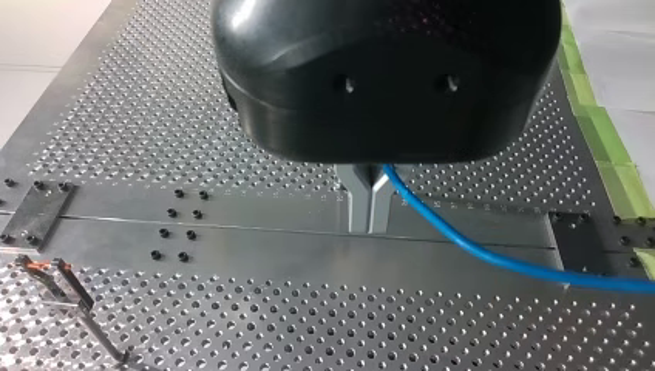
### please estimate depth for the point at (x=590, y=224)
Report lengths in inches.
Roughly 21.8 inches.

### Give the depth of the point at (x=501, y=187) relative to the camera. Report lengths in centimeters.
It's about 59.3 centimeters away.

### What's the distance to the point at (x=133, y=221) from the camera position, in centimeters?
54.8 centimeters from the camera.

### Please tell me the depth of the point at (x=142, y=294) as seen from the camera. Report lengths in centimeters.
About 48.7 centimeters from the camera.

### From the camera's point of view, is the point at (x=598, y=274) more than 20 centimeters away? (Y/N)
Y

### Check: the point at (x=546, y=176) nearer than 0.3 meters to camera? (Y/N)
N

